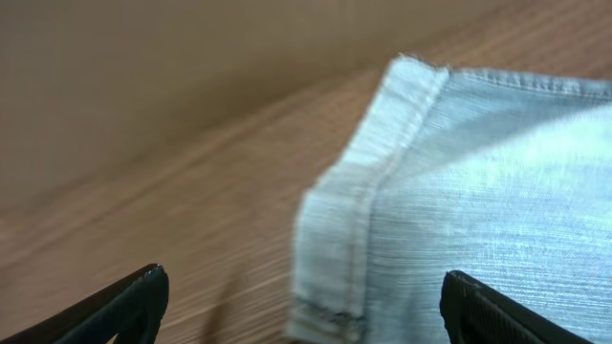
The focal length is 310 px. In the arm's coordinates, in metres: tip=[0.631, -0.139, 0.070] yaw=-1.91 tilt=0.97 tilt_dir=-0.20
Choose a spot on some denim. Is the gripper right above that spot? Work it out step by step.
Denim: at (464, 187)
Spot straight below the gripper: (331, 306)
Offset right in the picture ≈ 0.076 m
Offset up in the picture ≈ 0.061 m
Picture right, in the arm's axes = (cos(yaw), sin(yaw)) = (cos(-1.91), sin(-1.91)) = (-0.333, -0.943)
Picture up, in the arm's axes = (-sin(yaw), cos(yaw)) = (0.943, -0.333)
Move = offset right * picture right + offset up * picture up = 0.076 * (-0.333, -0.943) + 0.061 * (0.943, -0.333) = (0.032, -0.092) m
Goal = tip + move = (0.631, -0.139) + (0.032, -0.092) = (0.663, -0.231) m
Length of the move = sqrt(0.032^2 + (-0.092)^2) = 0.097 m
Lined up (within 0.02 m)? 0.097 >= 0.02, so no
